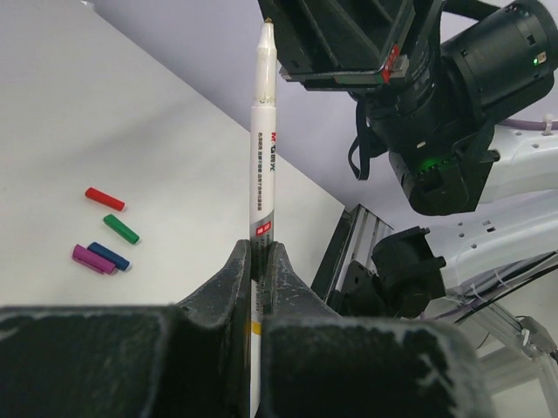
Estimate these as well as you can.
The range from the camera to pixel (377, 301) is 42.8 cm.
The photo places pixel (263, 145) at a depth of 13.2 cm.
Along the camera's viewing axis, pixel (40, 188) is 36.0 cm out.
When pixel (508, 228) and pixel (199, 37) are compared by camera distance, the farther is pixel (199, 37).
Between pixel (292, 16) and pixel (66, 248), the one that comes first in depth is pixel (292, 16).
